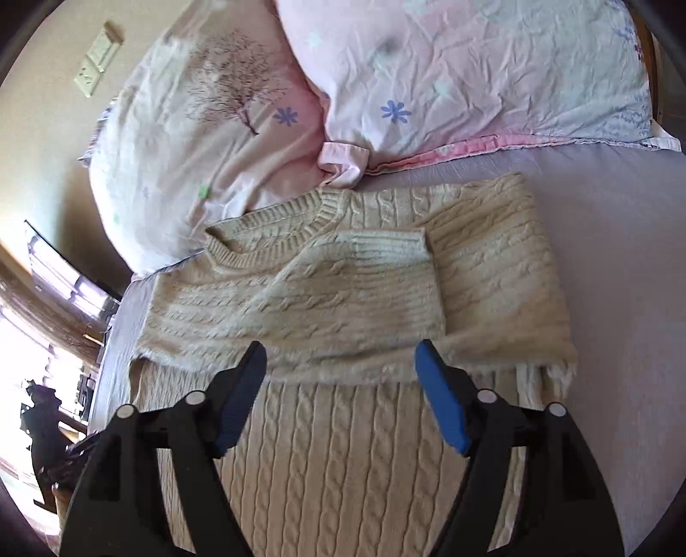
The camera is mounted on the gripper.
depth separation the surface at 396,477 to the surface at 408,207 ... 0.10 metres
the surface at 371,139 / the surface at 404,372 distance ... 0.21 metres
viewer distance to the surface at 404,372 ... 0.14 metres
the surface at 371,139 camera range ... 0.23 metres
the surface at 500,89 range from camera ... 0.15 metres
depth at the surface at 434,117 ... 0.19 metres
